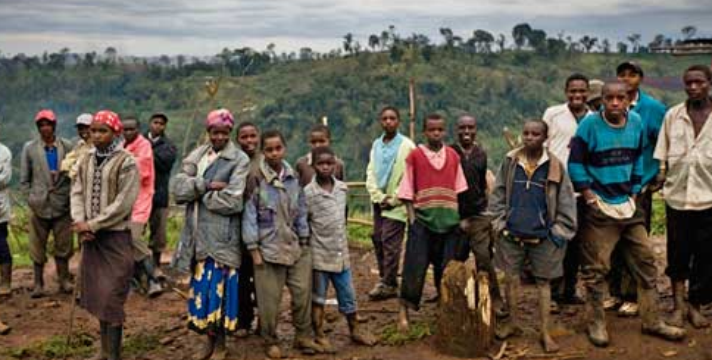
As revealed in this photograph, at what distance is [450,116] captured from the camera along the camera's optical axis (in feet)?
141

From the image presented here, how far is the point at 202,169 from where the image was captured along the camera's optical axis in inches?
201

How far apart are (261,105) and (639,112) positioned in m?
43.3

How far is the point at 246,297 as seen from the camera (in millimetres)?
5731

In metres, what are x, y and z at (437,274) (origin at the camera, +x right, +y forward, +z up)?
(0.69, 6.13, -0.80)

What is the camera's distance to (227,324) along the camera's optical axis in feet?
17.1

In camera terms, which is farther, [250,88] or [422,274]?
[250,88]

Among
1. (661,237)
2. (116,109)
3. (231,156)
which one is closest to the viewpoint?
(231,156)

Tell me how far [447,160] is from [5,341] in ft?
12.9

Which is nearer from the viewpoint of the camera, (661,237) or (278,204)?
(278,204)

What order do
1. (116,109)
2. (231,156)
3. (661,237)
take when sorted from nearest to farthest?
1. (231,156)
2. (661,237)
3. (116,109)

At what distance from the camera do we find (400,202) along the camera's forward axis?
599 centimetres

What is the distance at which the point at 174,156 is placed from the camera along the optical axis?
7.18 metres

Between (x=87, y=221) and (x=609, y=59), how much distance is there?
194 feet

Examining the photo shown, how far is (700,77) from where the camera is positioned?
532 centimetres

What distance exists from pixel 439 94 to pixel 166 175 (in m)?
41.5

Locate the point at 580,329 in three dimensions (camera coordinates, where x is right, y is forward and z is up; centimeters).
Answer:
(177, 574, -119)

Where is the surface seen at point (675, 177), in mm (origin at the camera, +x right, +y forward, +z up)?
(2417, 5497, 23)

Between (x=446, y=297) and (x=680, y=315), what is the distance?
6.04 feet

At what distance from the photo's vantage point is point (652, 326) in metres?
5.49

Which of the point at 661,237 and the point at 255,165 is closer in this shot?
the point at 255,165

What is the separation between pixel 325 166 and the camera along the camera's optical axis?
5.40 metres

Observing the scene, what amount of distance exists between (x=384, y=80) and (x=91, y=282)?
148 ft
